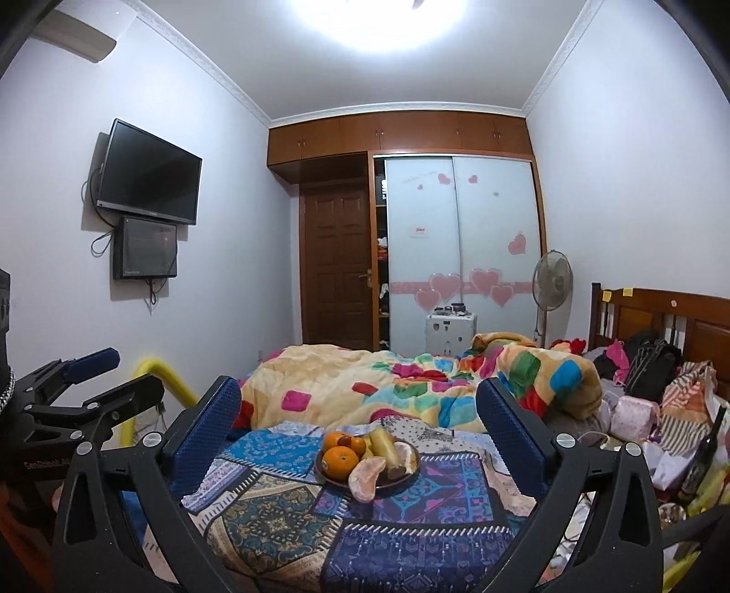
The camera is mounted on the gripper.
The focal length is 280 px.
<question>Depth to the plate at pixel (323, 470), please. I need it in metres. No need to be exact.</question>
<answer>0.4</answer>
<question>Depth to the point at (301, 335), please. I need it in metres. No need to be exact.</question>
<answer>3.2</answer>
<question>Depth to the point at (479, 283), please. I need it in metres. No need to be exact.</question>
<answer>2.2</answer>
